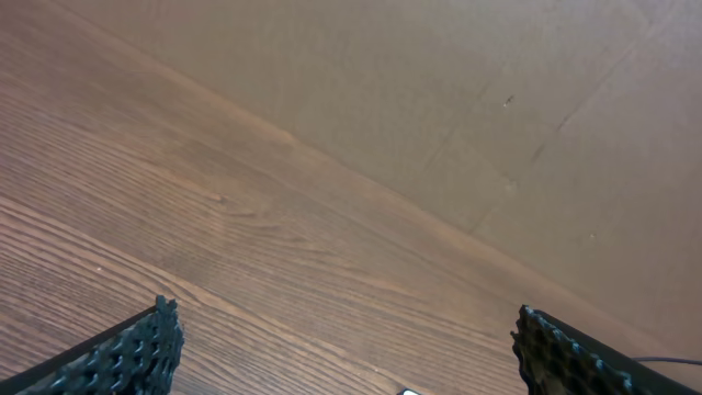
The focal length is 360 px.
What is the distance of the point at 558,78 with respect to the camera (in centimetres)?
55.0

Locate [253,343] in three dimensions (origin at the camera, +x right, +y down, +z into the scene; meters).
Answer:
(-0.075, 0.111, 0.271)

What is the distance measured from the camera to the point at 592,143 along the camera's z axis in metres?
0.589

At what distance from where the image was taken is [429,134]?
0.605 metres

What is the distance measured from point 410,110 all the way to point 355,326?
1.237ft

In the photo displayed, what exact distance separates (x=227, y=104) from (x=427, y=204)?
387 mm

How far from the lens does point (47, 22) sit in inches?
19.53

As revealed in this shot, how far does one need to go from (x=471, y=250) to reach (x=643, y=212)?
32.8 centimetres

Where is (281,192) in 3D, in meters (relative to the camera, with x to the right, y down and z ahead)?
(-0.090, -0.007, 0.456)

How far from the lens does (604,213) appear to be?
2.110 feet

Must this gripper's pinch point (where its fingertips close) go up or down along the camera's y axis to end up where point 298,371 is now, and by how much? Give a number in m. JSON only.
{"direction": "down", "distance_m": 0.099}

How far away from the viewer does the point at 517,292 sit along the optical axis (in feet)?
1.887

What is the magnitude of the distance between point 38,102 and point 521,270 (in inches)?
28.91

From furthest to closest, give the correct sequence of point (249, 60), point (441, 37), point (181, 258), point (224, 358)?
point (249, 60) → point (441, 37) → point (181, 258) → point (224, 358)

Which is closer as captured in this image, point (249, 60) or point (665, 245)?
point (249, 60)

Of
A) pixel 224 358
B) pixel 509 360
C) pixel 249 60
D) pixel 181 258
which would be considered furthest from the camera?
pixel 249 60

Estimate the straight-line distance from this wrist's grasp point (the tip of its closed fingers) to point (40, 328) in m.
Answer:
0.221

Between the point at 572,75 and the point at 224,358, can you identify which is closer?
the point at 224,358

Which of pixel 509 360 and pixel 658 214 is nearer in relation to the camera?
pixel 509 360

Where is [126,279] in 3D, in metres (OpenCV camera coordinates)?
(-0.166, 0.060, 0.260)

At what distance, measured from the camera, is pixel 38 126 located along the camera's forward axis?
334 mm

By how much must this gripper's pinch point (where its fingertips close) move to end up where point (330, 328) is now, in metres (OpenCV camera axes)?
(-0.018, 0.084, 0.227)

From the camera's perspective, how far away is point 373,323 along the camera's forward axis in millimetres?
354

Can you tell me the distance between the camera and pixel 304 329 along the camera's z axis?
306 millimetres

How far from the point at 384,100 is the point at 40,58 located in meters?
0.455

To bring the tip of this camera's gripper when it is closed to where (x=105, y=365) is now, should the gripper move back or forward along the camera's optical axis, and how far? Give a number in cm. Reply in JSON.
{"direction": "back", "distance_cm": 2.7}

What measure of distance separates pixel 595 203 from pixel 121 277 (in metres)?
0.716
